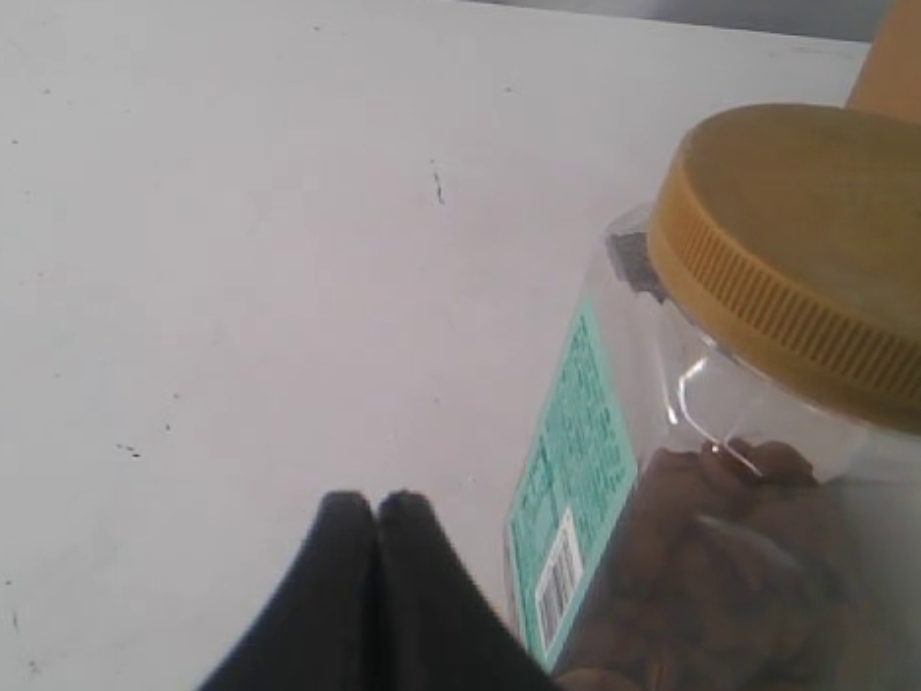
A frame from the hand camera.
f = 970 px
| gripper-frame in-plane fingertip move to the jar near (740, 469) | right by 6.9 cm / down by 2.1 cm |
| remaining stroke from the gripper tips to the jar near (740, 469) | 5.9 cm |
